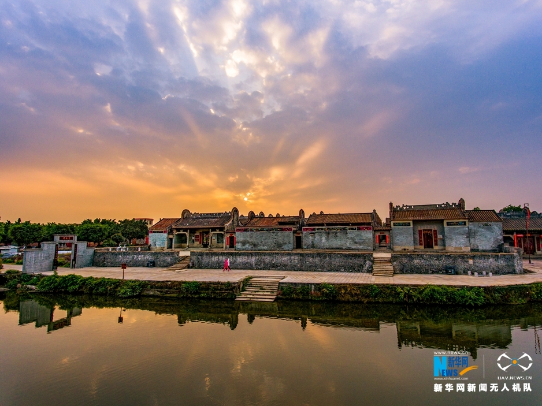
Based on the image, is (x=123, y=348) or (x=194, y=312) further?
(x=194, y=312)

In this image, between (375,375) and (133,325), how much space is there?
32.1 ft

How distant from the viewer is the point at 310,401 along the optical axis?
21.2 ft

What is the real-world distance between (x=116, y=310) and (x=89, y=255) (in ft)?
40.9

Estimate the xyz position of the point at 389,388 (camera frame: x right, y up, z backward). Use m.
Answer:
(2.92, -4.57, -7.03)

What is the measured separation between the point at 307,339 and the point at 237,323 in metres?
3.46

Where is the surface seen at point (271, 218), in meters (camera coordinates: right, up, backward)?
(0.10, -1.73, -31.73)

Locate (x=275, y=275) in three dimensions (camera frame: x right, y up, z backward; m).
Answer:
(0.32, -4.73, -18.73)

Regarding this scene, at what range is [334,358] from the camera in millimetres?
8688

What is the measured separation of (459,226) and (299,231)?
13240mm

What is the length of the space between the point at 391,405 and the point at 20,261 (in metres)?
33.7

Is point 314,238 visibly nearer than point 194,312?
No

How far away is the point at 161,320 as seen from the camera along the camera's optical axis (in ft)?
42.5

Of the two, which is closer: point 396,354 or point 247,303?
point 396,354

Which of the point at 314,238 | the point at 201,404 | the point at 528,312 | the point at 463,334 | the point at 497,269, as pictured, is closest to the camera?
the point at 201,404

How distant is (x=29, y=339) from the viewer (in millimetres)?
10680

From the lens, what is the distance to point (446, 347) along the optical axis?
9.57 metres

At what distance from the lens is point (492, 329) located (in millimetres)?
11094

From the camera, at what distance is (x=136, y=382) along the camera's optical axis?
738 cm

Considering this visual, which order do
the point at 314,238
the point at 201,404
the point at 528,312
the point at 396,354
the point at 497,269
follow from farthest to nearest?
the point at 314,238 > the point at 497,269 > the point at 528,312 > the point at 396,354 > the point at 201,404

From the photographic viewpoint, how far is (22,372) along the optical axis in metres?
7.97

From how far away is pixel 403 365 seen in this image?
27.0ft

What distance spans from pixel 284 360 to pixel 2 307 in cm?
1699
